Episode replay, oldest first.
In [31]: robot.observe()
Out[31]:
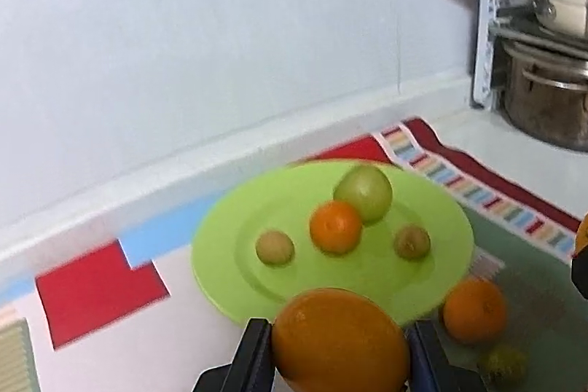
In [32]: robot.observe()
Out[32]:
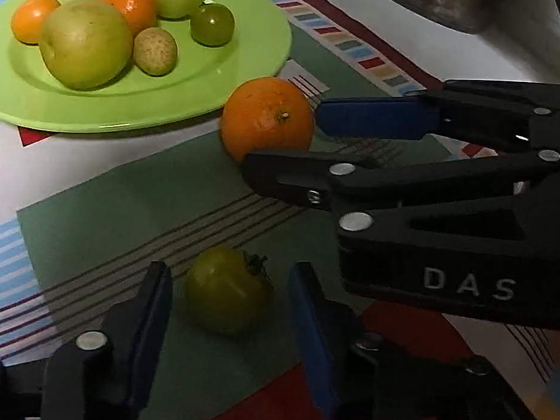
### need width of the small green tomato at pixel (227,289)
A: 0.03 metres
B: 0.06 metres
A

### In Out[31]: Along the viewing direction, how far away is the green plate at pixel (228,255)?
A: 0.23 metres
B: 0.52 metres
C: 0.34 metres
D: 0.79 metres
C

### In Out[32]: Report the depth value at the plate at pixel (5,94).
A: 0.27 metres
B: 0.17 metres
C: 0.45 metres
B

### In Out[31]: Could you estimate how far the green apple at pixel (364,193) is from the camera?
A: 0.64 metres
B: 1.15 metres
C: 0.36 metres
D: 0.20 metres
C

